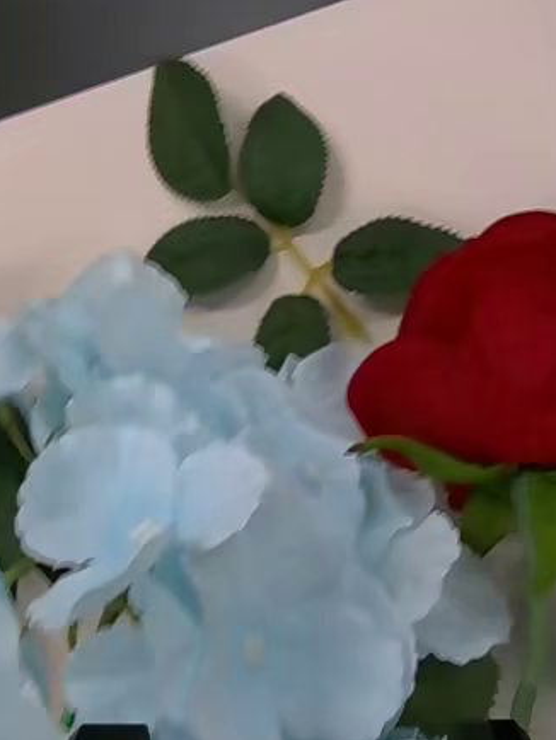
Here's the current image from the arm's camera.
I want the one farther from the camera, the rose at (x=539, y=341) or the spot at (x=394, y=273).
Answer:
the spot at (x=394, y=273)
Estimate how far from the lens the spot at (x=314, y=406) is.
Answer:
18.9 cm
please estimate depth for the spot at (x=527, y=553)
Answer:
15.2 cm
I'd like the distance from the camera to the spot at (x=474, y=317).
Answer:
15.5 cm
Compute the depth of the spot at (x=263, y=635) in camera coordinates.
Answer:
13.6 cm
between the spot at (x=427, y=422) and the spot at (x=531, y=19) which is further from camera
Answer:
the spot at (x=531, y=19)
